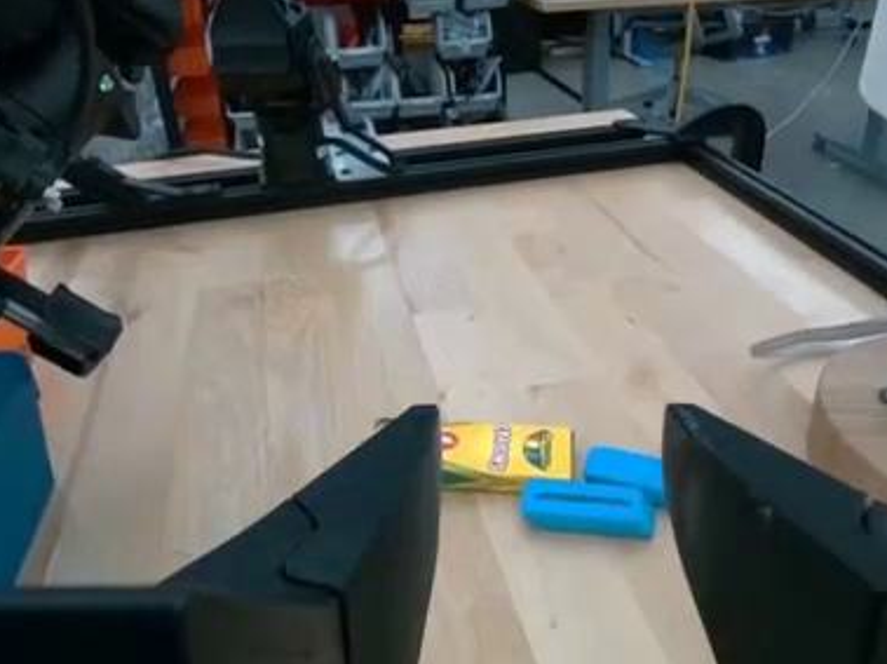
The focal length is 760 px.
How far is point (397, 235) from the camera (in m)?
0.607
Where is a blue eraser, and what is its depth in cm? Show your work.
Location: (571, 507)
Endpoints: (521, 502), (652, 514)
Size in pixels = √((652 − 521)² + (514 − 502)²) = 132 px
True size ≈ 5.6 cm
Distance from the camera = focal length × true size ÷ size in pixels = 760 × 5.6 ÷ 132 = 32.2 cm
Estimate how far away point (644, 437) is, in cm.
38.4
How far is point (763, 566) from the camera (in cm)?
7.6
